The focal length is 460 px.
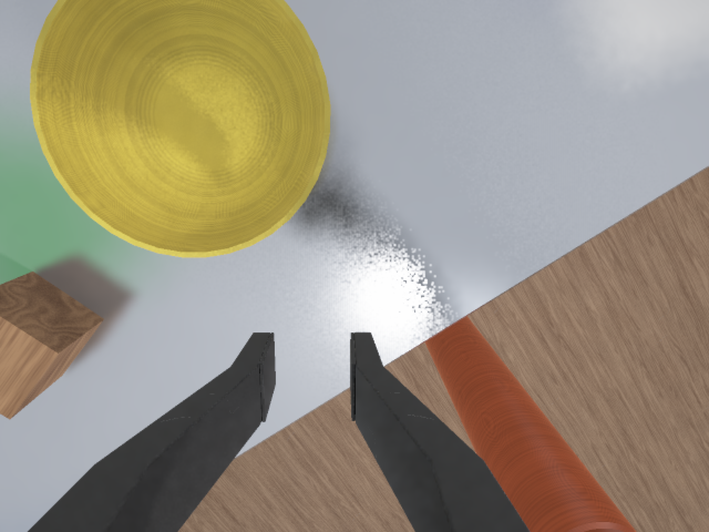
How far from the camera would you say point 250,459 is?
52.63 inches

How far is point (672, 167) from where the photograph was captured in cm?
30.1

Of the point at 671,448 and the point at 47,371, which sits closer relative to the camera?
the point at 47,371

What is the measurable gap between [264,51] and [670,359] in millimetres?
1475

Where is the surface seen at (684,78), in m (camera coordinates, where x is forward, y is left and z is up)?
(0.287, -0.206, 0.117)

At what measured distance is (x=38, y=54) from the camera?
0.738ft

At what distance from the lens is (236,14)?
0.816 feet

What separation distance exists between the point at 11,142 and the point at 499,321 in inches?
46.32

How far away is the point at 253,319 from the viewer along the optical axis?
1.033 ft

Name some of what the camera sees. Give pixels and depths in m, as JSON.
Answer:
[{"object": "block", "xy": [38, 338], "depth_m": 0.257}, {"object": "bowl", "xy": [182, 118], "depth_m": 0.276}]

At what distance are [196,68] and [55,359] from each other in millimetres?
188

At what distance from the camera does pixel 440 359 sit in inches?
27.22

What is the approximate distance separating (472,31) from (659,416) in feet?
4.88

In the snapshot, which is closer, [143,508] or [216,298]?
[143,508]

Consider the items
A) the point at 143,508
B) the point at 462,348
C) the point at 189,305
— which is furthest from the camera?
the point at 462,348

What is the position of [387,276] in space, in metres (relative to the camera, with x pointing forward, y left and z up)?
(0.311, -0.022, -0.007)

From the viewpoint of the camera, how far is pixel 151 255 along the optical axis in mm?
301

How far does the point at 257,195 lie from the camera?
0.914ft
